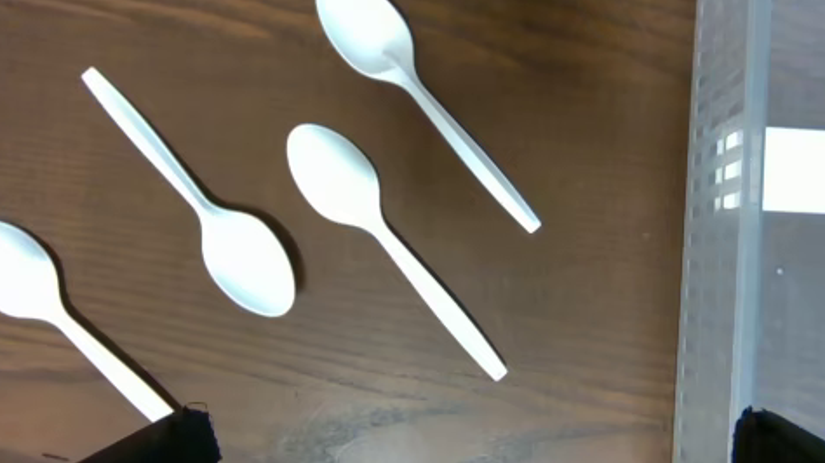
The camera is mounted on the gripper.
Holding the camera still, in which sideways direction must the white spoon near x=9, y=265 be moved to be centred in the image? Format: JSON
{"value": "right"}

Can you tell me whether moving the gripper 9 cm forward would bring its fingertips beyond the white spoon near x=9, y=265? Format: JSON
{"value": false}

